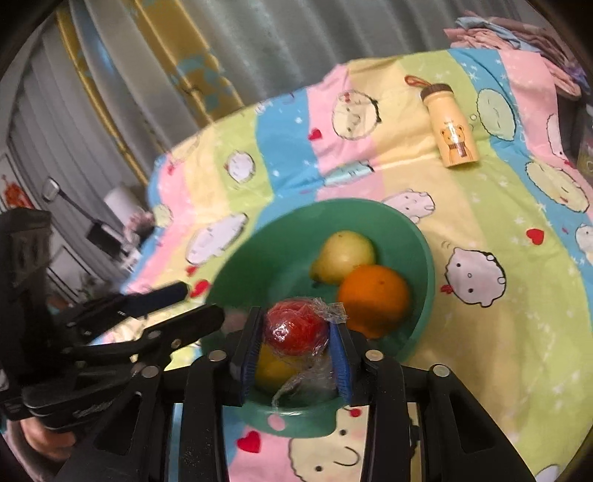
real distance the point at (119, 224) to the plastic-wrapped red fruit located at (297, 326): 171.1 cm
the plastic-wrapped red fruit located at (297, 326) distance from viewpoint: 10.1 cm
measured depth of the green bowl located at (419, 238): 14.7 cm
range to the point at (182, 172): 54.8 cm
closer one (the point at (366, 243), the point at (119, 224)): the point at (366, 243)
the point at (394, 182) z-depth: 32.9 cm
